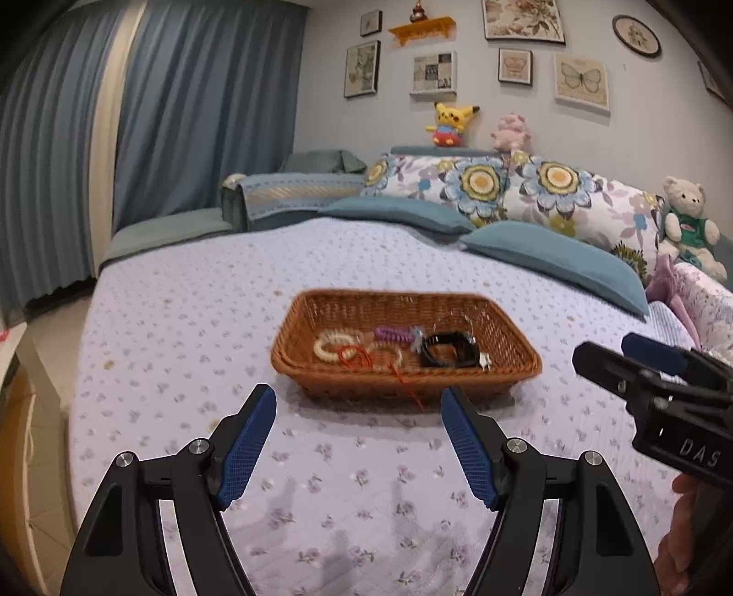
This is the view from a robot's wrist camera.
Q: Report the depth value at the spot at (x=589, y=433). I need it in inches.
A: roughly 8.8 inches
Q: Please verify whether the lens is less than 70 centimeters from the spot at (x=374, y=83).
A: no
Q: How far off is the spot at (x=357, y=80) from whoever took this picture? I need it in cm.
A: roughly 147.5 centimeters
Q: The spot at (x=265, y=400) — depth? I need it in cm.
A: roughly 10.7 centimeters
